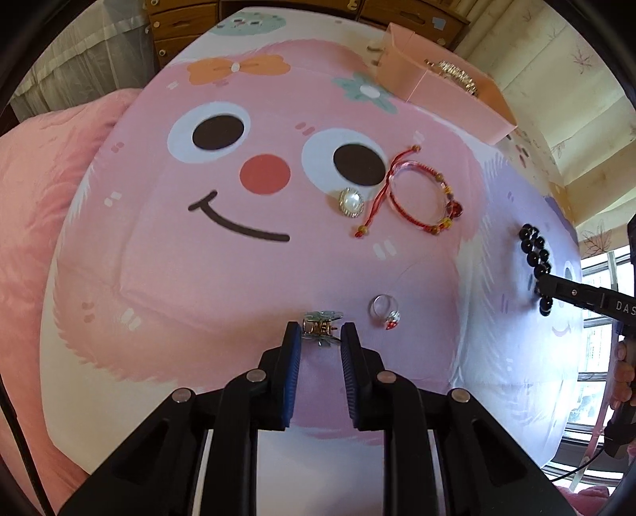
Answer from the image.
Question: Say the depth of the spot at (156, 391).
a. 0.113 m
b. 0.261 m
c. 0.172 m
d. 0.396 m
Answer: a

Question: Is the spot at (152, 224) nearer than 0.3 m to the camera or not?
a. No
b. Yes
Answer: b

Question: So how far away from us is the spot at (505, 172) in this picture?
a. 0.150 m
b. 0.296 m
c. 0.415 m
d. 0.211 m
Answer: d

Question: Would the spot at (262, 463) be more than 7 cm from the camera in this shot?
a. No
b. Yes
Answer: b

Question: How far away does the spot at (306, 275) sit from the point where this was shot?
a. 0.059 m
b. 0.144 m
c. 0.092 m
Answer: b

